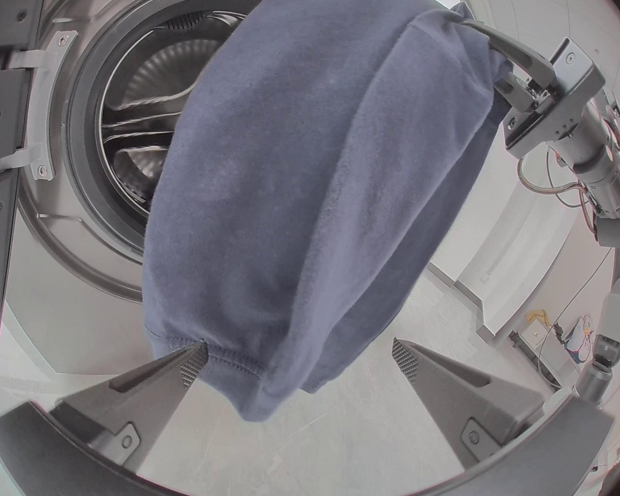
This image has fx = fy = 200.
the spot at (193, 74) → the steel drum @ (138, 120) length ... 14.8 centimetres
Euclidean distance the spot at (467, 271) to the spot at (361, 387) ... 226.6 centimetres
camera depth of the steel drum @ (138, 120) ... 26.7 centimetres
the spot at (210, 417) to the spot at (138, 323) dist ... 25.1 centimetres
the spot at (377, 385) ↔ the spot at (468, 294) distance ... 229.4 centimetres
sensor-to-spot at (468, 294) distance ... 204.2 centimetres
